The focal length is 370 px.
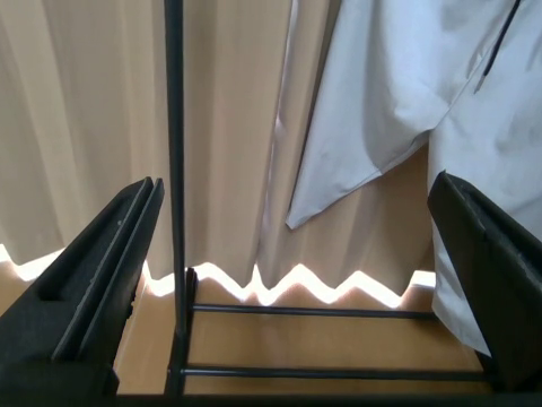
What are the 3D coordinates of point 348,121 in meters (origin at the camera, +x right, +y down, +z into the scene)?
(0.131, -0.141, 0.629)

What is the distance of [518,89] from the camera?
0.444 meters

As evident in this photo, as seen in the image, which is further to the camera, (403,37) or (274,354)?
(274,354)

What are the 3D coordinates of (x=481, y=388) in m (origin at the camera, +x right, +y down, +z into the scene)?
(0.467, 0.410, 0.814)

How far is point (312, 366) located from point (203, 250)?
367 mm

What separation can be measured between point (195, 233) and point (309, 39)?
1.668 ft

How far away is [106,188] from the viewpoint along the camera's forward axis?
2.518 ft

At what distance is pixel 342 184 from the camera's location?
0.709 m

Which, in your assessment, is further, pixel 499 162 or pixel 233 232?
pixel 233 232

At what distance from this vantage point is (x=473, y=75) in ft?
1.497

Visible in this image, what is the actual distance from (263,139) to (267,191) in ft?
0.385

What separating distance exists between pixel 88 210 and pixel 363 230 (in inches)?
23.36

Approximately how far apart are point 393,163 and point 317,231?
26.7 centimetres

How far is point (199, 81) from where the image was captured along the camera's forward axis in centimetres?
64.5

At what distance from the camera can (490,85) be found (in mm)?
453

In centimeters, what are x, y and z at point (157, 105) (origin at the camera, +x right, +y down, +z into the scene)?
(-19.7, -17.0, 63.5)

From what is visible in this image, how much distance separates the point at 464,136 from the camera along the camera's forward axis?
0.492m

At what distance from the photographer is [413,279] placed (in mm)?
948

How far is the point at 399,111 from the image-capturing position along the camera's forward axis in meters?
0.528

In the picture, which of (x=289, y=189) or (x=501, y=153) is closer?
(x=501, y=153)

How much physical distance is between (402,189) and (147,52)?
0.535 m
